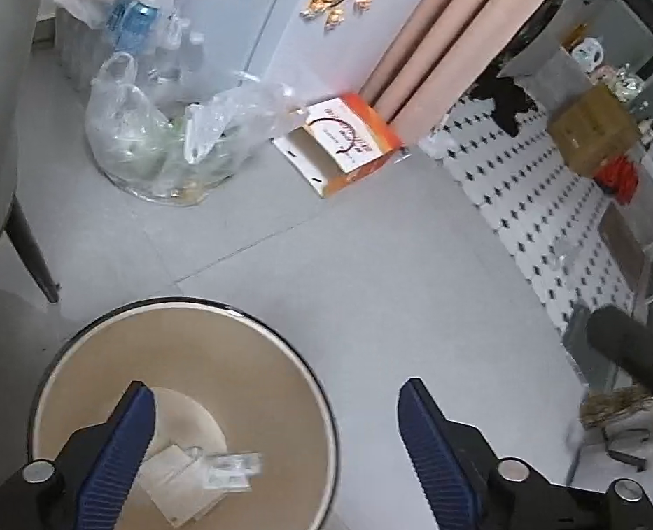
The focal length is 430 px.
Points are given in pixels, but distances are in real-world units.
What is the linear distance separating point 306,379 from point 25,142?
81.1 cm

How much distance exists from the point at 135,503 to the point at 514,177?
64.95 inches

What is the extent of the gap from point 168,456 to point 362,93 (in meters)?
1.051

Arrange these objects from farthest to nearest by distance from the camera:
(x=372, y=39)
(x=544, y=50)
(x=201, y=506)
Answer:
1. (x=544, y=50)
2. (x=372, y=39)
3. (x=201, y=506)

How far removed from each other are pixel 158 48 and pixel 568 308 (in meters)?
1.472

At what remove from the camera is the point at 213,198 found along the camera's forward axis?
893 millimetres

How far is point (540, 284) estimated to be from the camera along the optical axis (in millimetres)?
1329

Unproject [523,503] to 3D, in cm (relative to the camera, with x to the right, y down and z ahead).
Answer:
(3.6, 4.1, 6.2)

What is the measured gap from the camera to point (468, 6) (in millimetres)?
847

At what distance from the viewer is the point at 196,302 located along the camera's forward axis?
33.3 cm

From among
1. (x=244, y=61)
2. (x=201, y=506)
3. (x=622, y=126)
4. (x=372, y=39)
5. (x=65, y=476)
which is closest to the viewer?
(x=65, y=476)

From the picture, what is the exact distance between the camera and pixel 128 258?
74.5 cm

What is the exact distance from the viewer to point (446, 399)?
940 millimetres

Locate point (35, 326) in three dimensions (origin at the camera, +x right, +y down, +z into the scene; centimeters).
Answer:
(-49.5, 10.4, 61.0)

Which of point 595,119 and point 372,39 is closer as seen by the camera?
point 372,39

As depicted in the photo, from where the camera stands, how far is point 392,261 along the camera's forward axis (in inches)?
41.35

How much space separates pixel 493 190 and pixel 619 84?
1.397m

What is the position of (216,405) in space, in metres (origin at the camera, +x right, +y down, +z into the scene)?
(-0.133, 0.174, 0.499)

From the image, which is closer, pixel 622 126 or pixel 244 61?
pixel 244 61

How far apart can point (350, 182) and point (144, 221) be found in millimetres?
523

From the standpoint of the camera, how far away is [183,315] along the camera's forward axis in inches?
13.36

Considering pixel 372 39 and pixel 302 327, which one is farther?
pixel 372 39

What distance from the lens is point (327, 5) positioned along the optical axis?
70.2 cm
